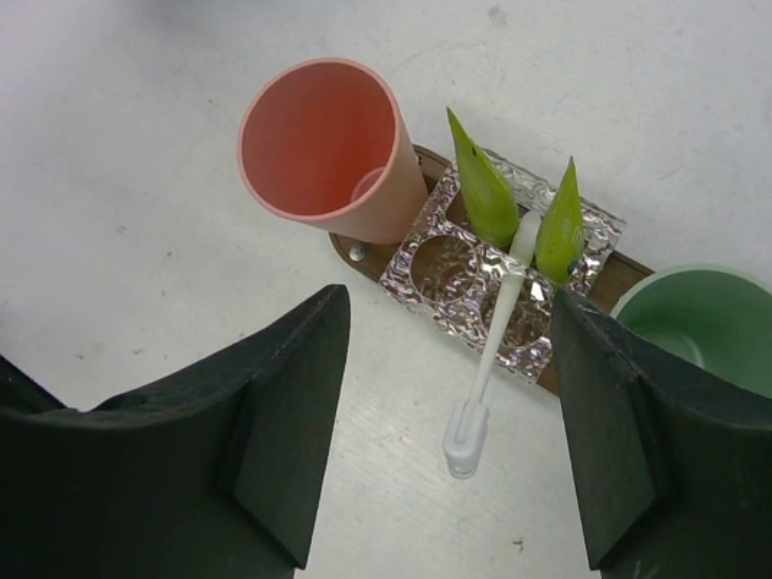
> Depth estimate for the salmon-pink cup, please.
approximately 34.8 cm
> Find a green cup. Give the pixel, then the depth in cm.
(715, 334), 31.6 cm
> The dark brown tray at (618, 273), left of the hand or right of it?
right
